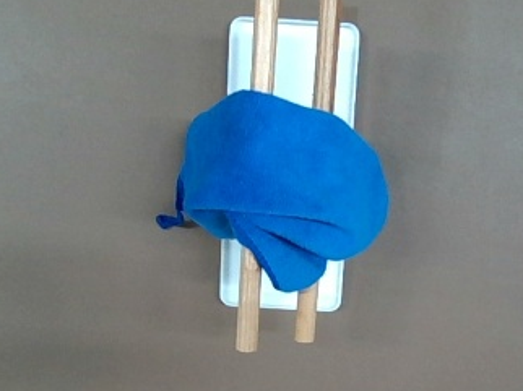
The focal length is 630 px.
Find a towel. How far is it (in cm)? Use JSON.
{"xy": [280, 179], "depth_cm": 39.5}
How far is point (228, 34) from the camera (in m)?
0.514
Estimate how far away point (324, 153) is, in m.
0.416
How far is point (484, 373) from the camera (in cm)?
56.6
